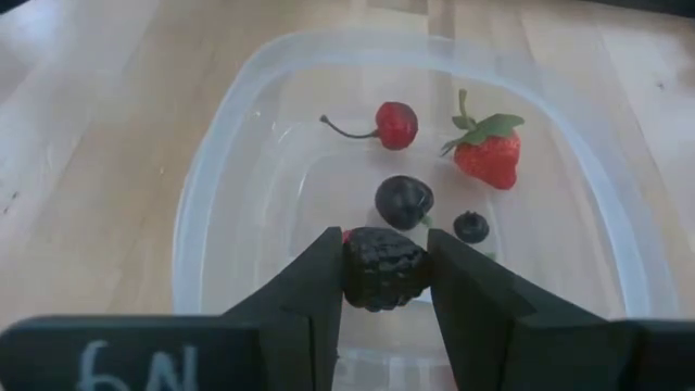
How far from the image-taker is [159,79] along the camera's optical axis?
0.199 metres

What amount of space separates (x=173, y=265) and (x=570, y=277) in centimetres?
18.3

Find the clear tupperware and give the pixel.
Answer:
(217, 163)

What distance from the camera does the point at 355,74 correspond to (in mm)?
218

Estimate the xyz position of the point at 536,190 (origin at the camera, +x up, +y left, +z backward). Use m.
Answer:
(0.001, -0.103, -0.189)

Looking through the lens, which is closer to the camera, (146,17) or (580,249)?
(580,249)

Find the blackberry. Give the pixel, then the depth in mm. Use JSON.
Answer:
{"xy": [382, 267], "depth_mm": 109}

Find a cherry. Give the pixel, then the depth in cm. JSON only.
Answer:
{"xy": [395, 124], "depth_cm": 18.6}

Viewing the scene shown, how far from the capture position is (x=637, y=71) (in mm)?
246

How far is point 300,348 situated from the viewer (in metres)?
0.053

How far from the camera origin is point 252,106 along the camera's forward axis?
7.80 inches

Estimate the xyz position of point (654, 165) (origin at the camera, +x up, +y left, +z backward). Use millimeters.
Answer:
(16, -182, -206)

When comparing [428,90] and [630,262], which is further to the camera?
[428,90]

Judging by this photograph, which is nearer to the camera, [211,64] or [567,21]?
[211,64]

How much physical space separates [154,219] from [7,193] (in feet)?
0.222

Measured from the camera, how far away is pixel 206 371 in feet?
0.118

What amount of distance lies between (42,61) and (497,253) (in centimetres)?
26.7

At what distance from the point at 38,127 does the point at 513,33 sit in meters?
0.299

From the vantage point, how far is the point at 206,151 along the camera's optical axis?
18.1cm

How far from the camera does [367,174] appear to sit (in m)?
0.182
